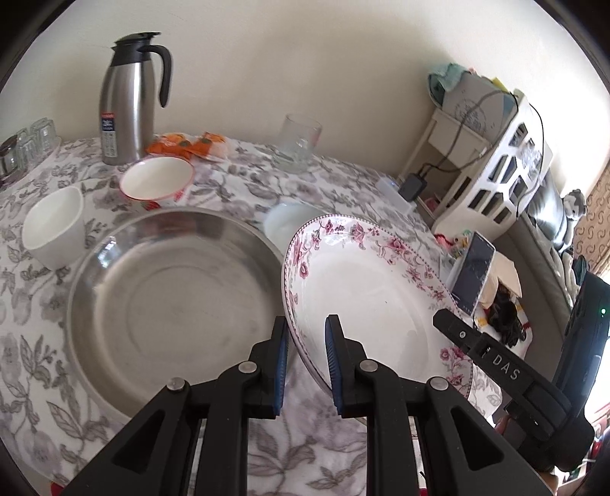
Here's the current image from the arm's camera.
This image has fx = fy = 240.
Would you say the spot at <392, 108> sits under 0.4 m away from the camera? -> No.
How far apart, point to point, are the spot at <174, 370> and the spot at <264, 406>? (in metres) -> 0.146
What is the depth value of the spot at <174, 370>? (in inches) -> 6.4
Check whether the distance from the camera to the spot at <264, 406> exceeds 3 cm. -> Yes.
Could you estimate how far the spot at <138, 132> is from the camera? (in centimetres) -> 32.0
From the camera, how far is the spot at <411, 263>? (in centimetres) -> 22.0
